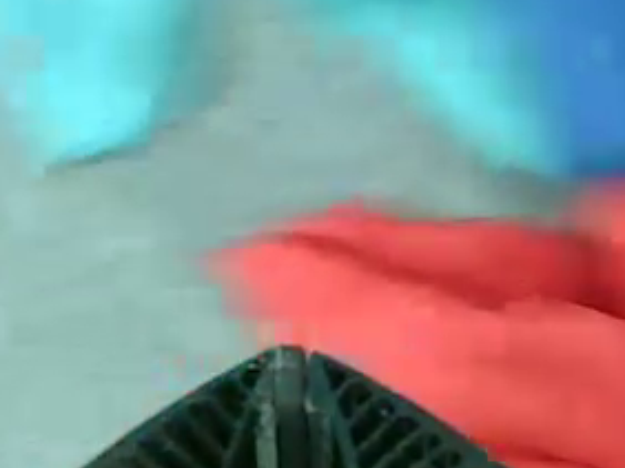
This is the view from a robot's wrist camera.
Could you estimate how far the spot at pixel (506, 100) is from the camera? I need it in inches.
I'd estimate 8.3 inches.
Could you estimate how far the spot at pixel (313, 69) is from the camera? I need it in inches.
I'd estimate 8.5 inches.
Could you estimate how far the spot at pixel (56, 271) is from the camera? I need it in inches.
I'd estimate 8.6 inches.
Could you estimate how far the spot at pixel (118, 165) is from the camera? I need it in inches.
I'd estimate 8.6 inches.
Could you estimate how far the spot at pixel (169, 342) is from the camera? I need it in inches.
I'd estimate 8.7 inches.
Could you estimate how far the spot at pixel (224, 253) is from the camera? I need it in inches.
I'd estimate 8.7 inches.
